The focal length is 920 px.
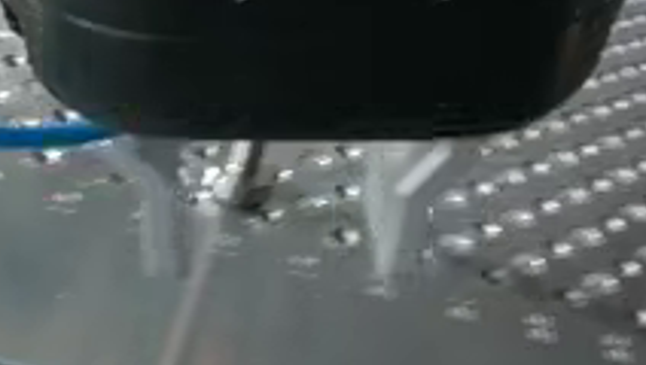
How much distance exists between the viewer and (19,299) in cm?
18.8

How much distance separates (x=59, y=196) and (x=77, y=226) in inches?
0.45

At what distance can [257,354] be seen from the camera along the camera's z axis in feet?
0.648

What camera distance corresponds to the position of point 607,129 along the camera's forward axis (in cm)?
33.6

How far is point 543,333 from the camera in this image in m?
0.235

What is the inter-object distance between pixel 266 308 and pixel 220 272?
14mm

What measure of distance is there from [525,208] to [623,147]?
0.069 m

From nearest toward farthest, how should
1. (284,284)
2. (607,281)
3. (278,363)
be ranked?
(278,363) → (284,284) → (607,281)

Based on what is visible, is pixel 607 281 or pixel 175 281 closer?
pixel 175 281

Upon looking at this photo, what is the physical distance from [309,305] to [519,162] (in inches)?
4.35

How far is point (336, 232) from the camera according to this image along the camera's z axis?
0.791 ft

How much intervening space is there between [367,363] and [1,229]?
0.087 metres

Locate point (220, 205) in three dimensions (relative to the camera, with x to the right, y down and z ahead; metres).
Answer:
(-0.026, 0.006, 0.235)

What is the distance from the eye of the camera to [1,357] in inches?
6.87

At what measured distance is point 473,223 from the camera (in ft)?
0.865

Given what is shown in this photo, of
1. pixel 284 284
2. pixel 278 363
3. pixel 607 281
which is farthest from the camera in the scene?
pixel 607 281

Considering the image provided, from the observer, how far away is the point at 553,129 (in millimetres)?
324

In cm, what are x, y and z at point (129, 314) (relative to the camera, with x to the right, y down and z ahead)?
(-4.1, 2.8, 19.4)

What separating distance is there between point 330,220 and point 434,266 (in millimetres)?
29

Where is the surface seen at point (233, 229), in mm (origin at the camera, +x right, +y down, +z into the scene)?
(-22, 12, 228)

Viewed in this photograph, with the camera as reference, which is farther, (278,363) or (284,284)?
(284,284)

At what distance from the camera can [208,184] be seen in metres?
0.240
